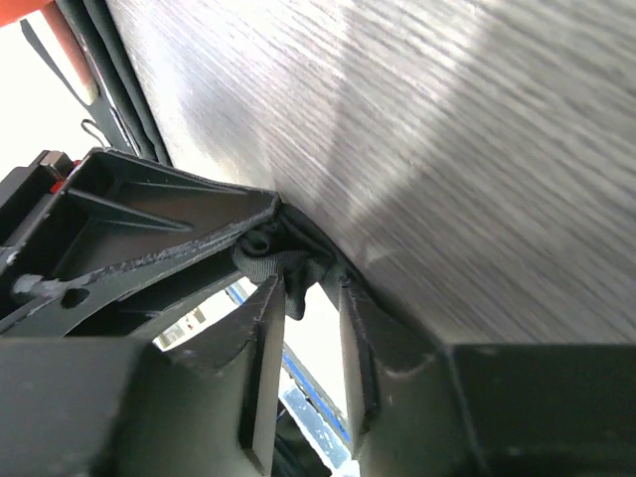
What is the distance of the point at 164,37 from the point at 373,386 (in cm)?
17.7

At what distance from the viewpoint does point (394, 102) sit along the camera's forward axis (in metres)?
0.082

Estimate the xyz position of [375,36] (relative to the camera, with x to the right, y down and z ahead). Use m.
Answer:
(0.011, -0.040, 0.076)

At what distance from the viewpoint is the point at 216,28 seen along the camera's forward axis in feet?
0.421

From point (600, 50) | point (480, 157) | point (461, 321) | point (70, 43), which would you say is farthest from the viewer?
point (70, 43)

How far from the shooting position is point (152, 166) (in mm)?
159

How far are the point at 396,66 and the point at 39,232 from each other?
0.434 ft

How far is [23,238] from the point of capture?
0.133m

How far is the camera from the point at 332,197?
5.06 inches

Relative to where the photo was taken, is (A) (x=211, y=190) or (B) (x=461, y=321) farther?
(A) (x=211, y=190)

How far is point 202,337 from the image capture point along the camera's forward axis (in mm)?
86

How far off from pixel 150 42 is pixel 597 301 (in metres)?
0.214

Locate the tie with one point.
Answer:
(284, 259)

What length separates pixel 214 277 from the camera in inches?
6.66

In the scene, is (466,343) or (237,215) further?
(237,215)

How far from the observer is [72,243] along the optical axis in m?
0.147

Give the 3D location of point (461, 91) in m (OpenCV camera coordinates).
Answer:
(0.025, -0.025, 0.067)

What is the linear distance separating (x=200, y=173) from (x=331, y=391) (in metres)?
0.206
